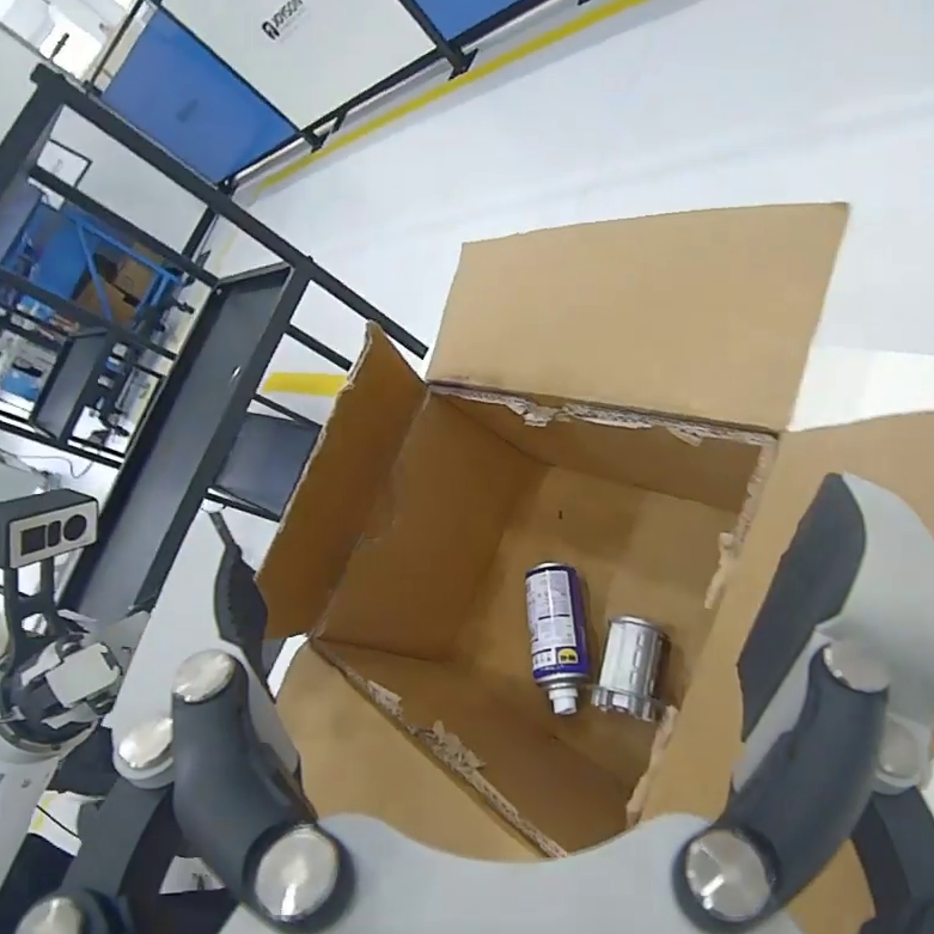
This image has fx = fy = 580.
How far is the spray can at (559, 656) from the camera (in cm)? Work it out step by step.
Actual size ≈ 11.3 cm
Edges: (551, 562), (565, 714)
Apparent size = √((565 - 551)² + (714 - 562)²) = 153 px
Depth = focal length · actual size / apparent size = 580 · 11.3 / 153 = 42.8 cm
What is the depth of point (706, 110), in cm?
158.7
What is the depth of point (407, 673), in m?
0.460
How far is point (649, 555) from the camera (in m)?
0.463
